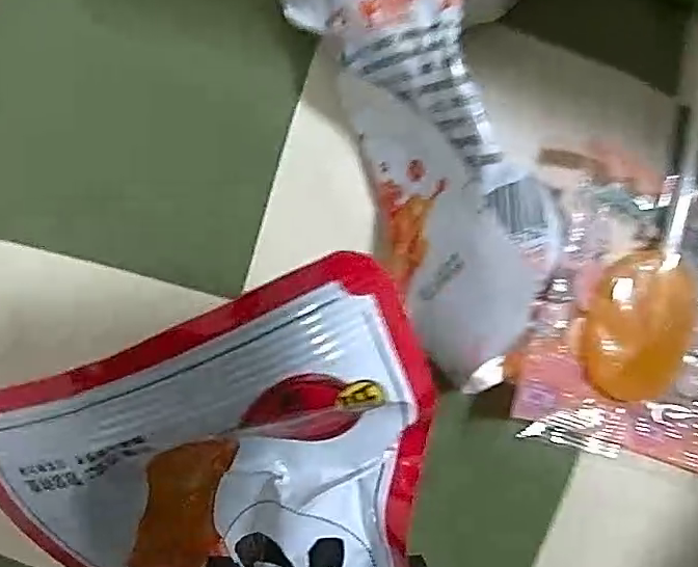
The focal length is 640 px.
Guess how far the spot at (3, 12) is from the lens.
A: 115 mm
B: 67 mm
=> A
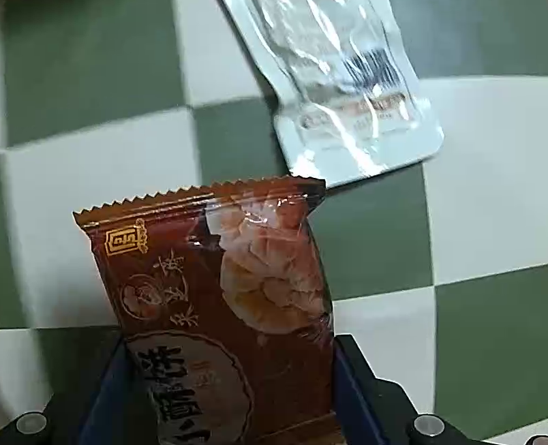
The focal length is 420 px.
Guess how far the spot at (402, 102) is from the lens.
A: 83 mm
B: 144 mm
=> B
